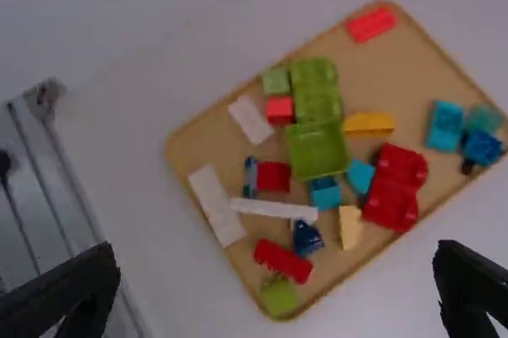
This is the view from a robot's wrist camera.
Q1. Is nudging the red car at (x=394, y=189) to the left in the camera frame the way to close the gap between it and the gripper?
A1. Yes.

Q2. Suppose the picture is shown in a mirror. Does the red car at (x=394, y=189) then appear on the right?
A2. No.

